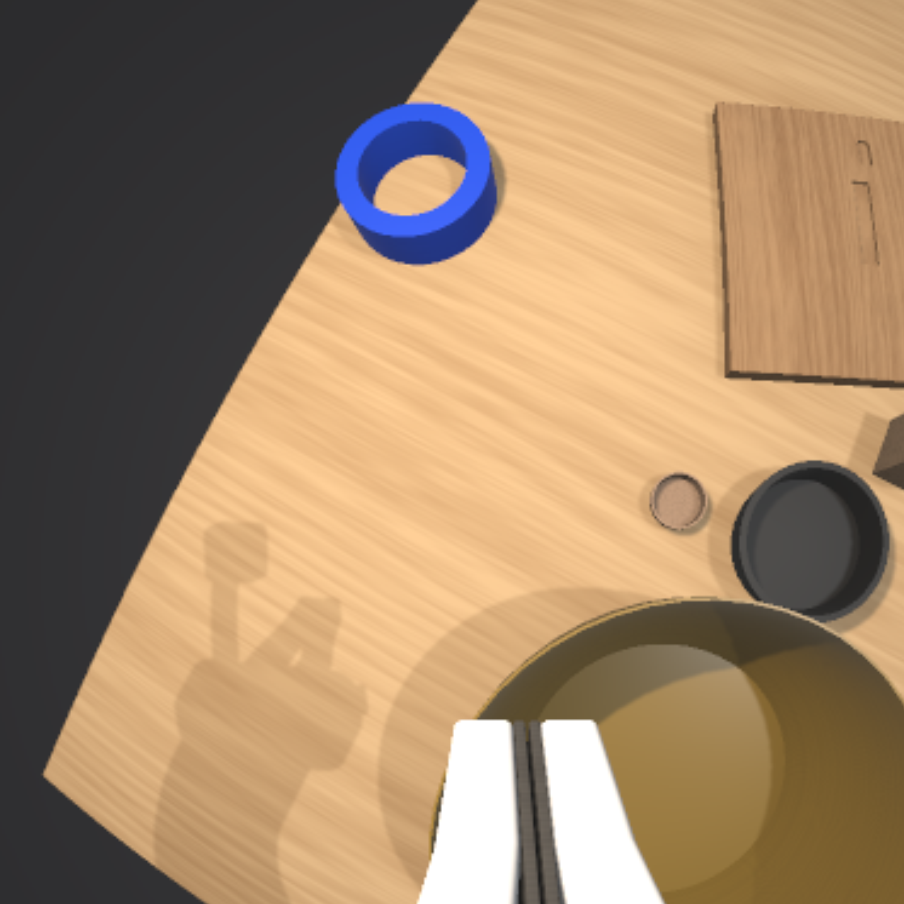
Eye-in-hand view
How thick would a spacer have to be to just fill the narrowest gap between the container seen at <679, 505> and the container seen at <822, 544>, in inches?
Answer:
0.8 inches
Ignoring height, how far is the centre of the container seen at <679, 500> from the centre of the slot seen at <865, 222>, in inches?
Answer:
9.6 inches
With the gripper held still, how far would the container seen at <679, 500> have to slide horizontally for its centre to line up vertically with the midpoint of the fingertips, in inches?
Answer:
4.2 inches
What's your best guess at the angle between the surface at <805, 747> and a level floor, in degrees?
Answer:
66°
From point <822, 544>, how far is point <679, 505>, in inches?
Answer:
3.9 inches
